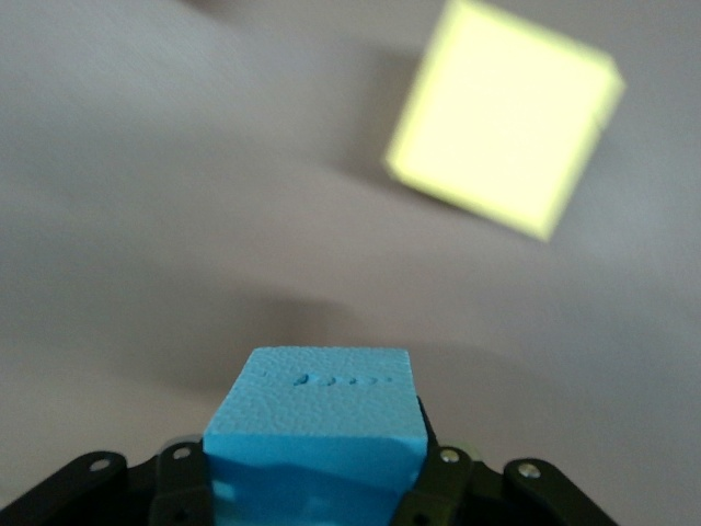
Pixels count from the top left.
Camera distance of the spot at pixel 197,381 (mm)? 244
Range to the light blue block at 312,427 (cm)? 11.3
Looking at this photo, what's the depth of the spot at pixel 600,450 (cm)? 24.4
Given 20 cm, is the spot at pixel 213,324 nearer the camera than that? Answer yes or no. No
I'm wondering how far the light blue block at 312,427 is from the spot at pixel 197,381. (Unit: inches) 6.1
